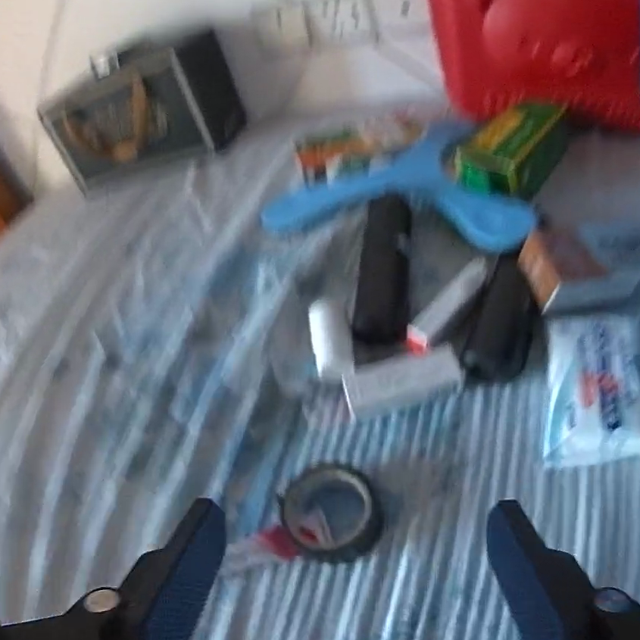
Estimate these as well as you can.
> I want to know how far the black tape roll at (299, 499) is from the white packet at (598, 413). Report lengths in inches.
~7.1 inches
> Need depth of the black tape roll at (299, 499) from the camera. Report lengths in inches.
~10.4 inches
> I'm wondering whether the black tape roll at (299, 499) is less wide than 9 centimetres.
Yes
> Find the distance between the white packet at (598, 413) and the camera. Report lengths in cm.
~24.1 centimetres
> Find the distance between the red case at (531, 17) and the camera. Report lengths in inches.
~13.0 inches
